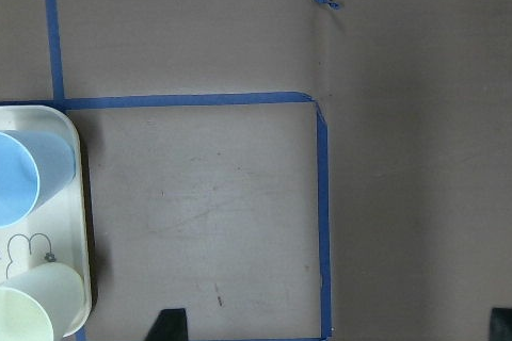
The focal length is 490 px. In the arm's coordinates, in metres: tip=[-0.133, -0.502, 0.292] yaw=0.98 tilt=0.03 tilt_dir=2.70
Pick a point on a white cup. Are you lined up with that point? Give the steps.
White cup: pixel (14, 324)
Spot straight below the gripper: (322, 175)
Gap right in the picture ≈ -0.284 m
Gap up in the picture ≈ -0.126 m
Picture right, in the arm's axes = (cos(yaw), sin(yaw)) = (cos(0.98), sin(0.98)) = (0.557, 0.830)
Picture up, in the arm's axes = (-sin(yaw), cos(yaw)) = (-0.830, 0.557)
Move = gap right × picture right + gap up × picture up = -0.284 × (0.557, 0.830) + (-0.126) × (-0.830, 0.557) = (-0.054, -0.306) m
Target = tip + move = (-0.133, -0.502) + (-0.054, -0.306) = (-0.187, -0.808) m
Length of the move = √((-0.054)² + (-0.306)²) = 0.311 m
Lined up (within 0.02 m)? 0.311 ≥ 0.02, so no
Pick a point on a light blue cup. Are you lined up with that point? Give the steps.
Light blue cup: pixel (14, 171)
Spot straight below the gripper: (322, 175)
Gap right in the picture ≈ -0.282 m
Gap up in the picture ≈ 0.013 m
Picture right, in the arm's axes = (cos(yaw), sin(yaw)) = (cos(0.98), sin(0.98)) = (0.557, 0.830)
Picture up, in the arm's axes = (-sin(yaw), cos(yaw)) = (-0.830, 0.557)
Move = gap right × picture right + gap up × picture up = -0.282 × (0.557, 0.830) + 0.013 × (-0.830, 0.557) = (-0.168, -0.227) m
Target = tip + move = (-0.133, -0.502) + (-0.168, -0.227) = (-0.301, -0.729) m
Length of the move = √((-0.168)² + (-0.227)²) = 0.282 m
Lined up (within 0.02 m)? 0.282 ≥ 0.02, so no
